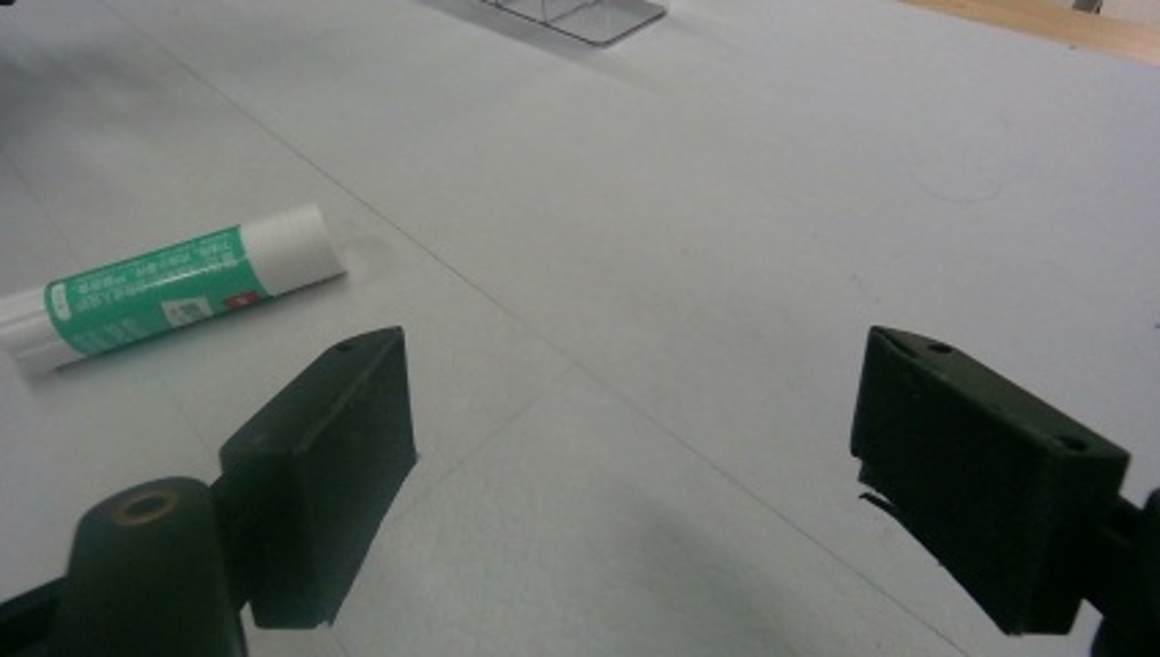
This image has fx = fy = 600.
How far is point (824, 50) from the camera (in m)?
0.294
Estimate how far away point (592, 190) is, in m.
0.234
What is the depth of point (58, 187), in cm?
25.7
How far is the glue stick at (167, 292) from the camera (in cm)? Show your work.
Actual size: about 2.4 cm
Opposite edges: (154, 251), (179, 327)
Apparent size = sqrt((179 - 154)^2 + (327 - 251)^2) = 80 px
Depth = focal length * actual size / apparent size = 600 * 2.4 / 80 = 18.0 cm
